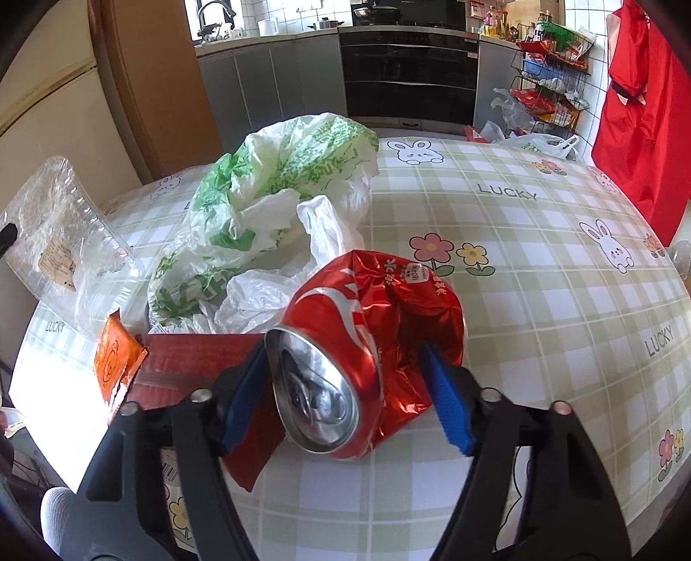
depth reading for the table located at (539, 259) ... 8.4 in
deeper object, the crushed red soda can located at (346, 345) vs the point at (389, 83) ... the point at (389, 83)
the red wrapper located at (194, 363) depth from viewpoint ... 4.9 in
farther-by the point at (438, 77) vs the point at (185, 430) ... 49.3 in
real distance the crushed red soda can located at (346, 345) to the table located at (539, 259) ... 9.3 in
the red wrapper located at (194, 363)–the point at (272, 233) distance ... 3.4 in
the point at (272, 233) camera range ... 5.9 in
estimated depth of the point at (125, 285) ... 9.6 in
